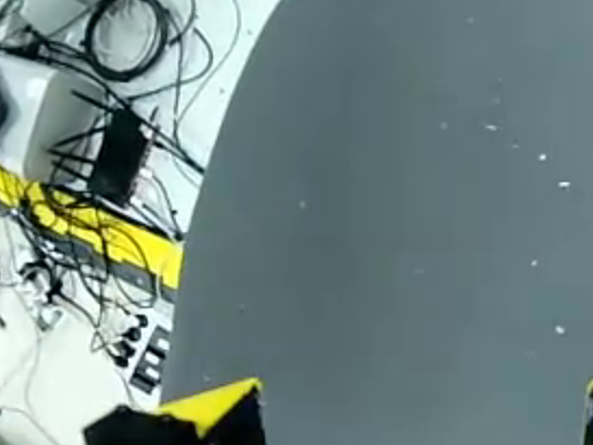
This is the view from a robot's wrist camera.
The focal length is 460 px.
The point at (x=133, y=326) vs the point at (x=392, y=422), which is nearer the lens?
A: the point at (x=133, y=326) B: the point at (x=392, y=422)
Answer: B
Distance of the point at (x=142, y=270) from camera < 200 cm?
A: No B: Yes
Answer: B
Which object, the point at (x=105, y=48) or the point at (x=311, y=176), has more distance to the camera?
A: the point at (x=311, y=176) B: the point at (x=105, y=48)
Answer: B
